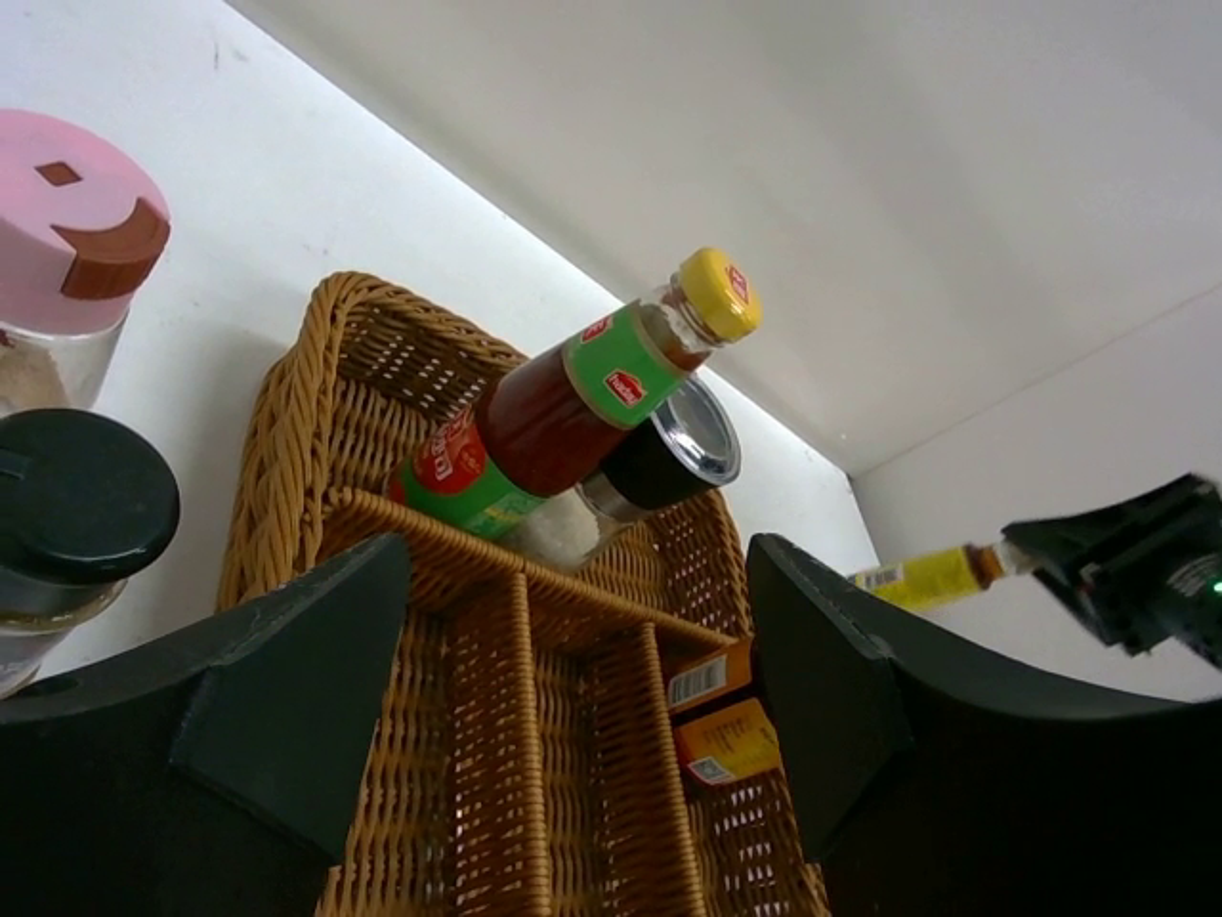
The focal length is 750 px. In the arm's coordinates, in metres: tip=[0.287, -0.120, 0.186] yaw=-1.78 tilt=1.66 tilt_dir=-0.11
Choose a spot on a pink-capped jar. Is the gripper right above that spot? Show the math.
Pink-capped jar: pixel (83, 211)
Spot straight below the gripper: (189, 798)
Error right in the image ≈ -0.112 m
Error up in the image ≈ 0.081 m
Image right, in the arm's axes = (cos(yaw), sin(yaw)) = (cos(-1.78), sin(-1.78)) = (-0.208, -0.978)
Image up, in the arm's axes = (-sin(yaw), cos(yaw)) = (0.978, -0.208)
Move = error right × image right + error up × image up = -0.112 × (-0.208, -0.978) + 0.081 × (0.978, -0.208) = (0.103, 0.093) m
New position = tip + move = (0.287, -0.120) + (0.103, 0.093) = (0.390, -0.027) m
Length of the move = √(0.103² + 0.093²) = 0.139 m
Lined up (within 0.02 m)? 0.139 ≥ 0.02, so no
